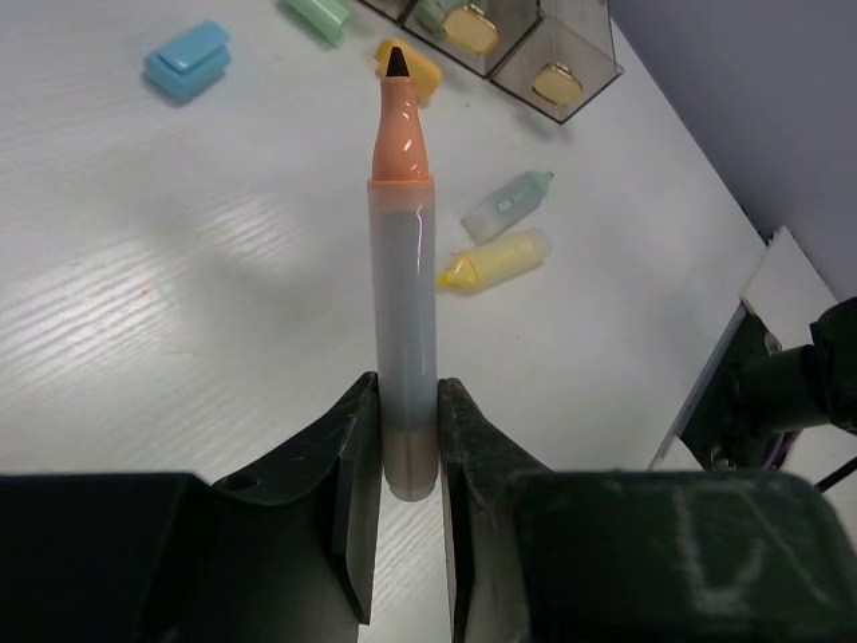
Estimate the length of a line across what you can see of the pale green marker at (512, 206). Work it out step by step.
Actual size ≈ 2.5 cm
Edge pixels: (500, 189), (521, 218)
Size in the image = √((521 - 500)² + (218 - 189)²) = 36 px
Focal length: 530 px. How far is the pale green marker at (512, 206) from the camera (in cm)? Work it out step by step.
Distance = focal length × actual size / size in the image = 530 × 2.5 / 36 = 36.8 cm
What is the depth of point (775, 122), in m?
0.57
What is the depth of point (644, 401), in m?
0.38
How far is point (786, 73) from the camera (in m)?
0.55
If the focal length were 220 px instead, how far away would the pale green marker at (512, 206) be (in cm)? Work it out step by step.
Distance = focal length × actual size / size in the image = 220 × 2.5 / 36 = 15.3 cm
